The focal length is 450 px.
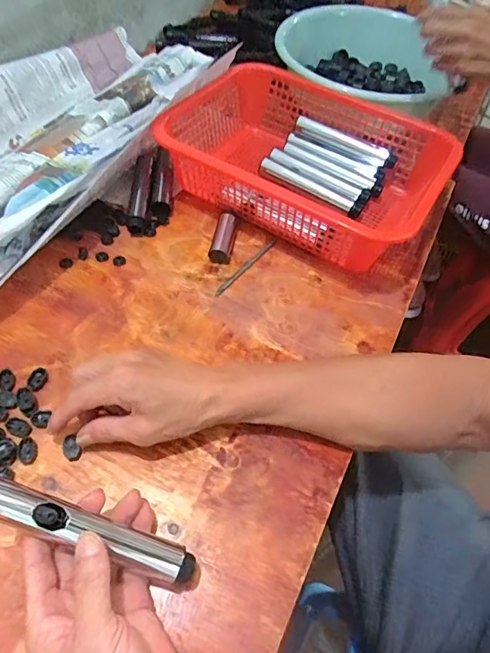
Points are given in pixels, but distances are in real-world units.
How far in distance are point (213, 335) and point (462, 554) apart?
33.2 centimetres

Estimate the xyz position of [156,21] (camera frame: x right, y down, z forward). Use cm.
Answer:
(-16.8, -57.8, 83.3)

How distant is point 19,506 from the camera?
12.01 inches

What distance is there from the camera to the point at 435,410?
1.274 feet

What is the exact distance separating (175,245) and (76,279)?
12.4 centimetres

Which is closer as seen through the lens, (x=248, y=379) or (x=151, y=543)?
(x=151, y=543)

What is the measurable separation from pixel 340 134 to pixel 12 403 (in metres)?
0.530

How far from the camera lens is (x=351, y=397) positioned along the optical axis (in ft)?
1.283

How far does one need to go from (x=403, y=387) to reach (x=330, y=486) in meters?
0.105

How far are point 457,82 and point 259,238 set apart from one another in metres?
0.309

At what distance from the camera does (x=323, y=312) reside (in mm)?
510

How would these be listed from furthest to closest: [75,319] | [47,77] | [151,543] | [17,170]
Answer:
[47,77] > [17,170] > [75,319] > [151,543]

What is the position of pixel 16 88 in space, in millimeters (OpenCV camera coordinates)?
(-301, -314, 577)

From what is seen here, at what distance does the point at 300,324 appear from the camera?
0.496 meters

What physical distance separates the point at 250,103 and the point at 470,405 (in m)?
0.521

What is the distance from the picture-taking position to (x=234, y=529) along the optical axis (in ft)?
1.222

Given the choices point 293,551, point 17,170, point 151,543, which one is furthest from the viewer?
point 17,170

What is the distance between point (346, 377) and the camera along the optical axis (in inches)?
15.73

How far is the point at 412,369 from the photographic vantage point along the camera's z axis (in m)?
0.399

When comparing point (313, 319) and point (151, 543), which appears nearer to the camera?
point (151, 543)

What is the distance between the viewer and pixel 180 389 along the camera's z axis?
0.370m

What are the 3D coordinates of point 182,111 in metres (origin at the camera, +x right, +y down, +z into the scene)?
(-0.079, -0.273, 0.563)

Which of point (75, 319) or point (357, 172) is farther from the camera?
point (357, 172)
